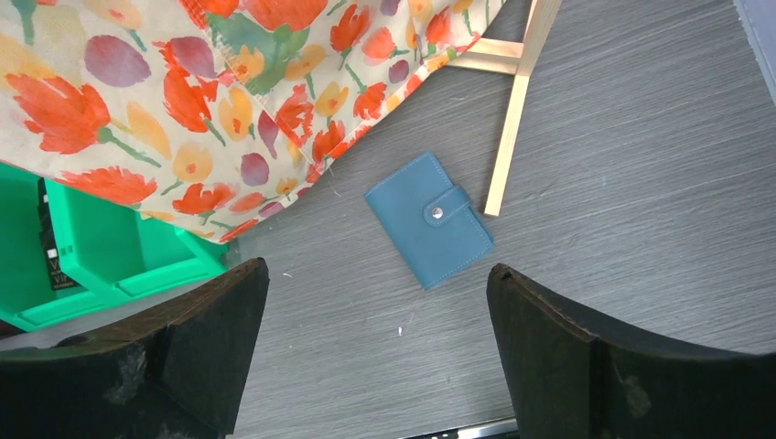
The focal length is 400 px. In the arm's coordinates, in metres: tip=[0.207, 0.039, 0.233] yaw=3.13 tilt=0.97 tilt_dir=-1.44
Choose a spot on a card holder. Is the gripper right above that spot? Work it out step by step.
Card holder: pixel (428, 230)
Where the gripper would land: (425, 264)
Error right in the picture ~ 0.003 m
Error up in the picture ~ 0.029 m
Picture right, in the arm's axes = (cos(yaw), sin(yaw)) = (cos(3.13), sin(3.13)) = (-1.000, 0.012)
Picture up, in the arm's axes = (-sin(yaw), cos(yaw)) = (-0.012, -1.000)
Move = error right * picture right + error up * picture up = 0.003 * (-1.000, 0.012) + 0.029 * (-0.012, -1.000) = (-0.003, -0.029) m
Goal = tip + move = (0.207, 0.039) + (-0.003, -0.029) = (0.204, 0.010) m
Distance to move = sqrt((-0.003)**2 + (-0.029)**2) = 0.029 m
Lined up (within 0.02 m)? 0.029 >= 0.02, so no
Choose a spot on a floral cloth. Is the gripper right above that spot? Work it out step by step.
Floral cloth: pixel (183, 91)
Where the gripper would land: (425, 264)
Error right in the picture ~ -0.097 m
Error up in the picture ~ 0.085 m
Picture right, in the arm's axes = (cos(yaw), sin(yaw)) = (cos(3.13), sin(3.13)) = (-1.000, 0.012)
Picture up, in the arm's axes = (-sin(yaw), cos(yaw)) = (-0.012, -1.000)
Move = error right * picture right + error up * picture up = -0.097 * (-1.000, 0.012) + 0.085 * (-0.012, -1.000) = (0.096, -0.086) m
Goal = tip + move = (0.207, 0.039) + (0.096, -0.086) = (0.303, -0.047) m
Distance to move = sqrt(0.096**2 + (-0.086)**2) = 0.129 m
Lined up (within 0.02 m)? 0.129 >= 0.02, so no
